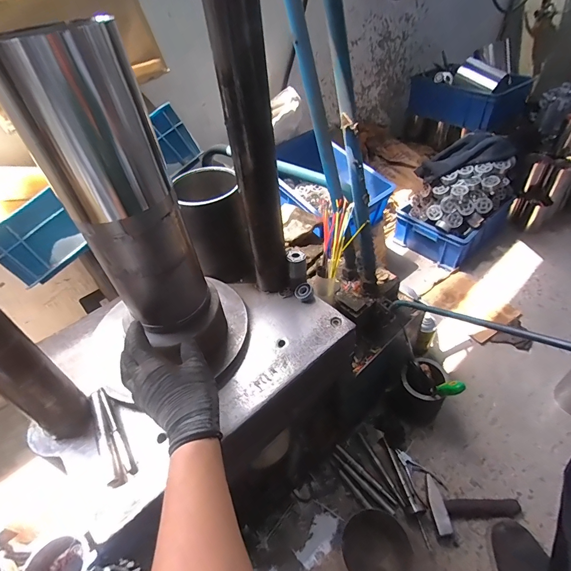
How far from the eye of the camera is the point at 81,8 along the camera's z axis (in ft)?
1.938

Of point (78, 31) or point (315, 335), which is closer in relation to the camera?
point (78, 31)

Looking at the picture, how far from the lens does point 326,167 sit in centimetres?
64.4

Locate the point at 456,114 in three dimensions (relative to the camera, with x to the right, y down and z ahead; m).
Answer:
(0.692, -0.694, 1.412)

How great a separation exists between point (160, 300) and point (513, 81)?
5.025 feet

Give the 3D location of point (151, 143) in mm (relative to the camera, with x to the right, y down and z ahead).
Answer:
(-146, -154, 379)

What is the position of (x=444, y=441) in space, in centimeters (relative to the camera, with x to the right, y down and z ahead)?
(39.9, 39.1, 87.1)

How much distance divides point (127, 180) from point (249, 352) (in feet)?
1.052

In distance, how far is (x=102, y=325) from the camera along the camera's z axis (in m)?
0.633

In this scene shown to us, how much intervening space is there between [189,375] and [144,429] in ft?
0.549

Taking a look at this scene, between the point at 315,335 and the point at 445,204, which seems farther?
the point at 445,204

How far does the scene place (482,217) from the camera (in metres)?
1.163

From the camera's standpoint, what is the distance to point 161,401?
0.404 m

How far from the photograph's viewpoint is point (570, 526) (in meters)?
0.431

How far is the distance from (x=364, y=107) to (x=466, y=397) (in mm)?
1234

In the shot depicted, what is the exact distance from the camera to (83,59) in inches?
12.00

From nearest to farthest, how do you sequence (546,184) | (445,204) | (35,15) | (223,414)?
(223,414)
(35,15)
(445,204)
(546,184)

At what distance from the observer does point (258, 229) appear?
58.3 cm

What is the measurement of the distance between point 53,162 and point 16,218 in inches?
14.43

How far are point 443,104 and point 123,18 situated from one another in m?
1.268

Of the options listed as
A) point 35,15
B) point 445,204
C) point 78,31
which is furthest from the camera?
point 445,204

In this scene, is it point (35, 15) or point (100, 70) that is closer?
point (100, 70)

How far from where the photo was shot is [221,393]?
526mm
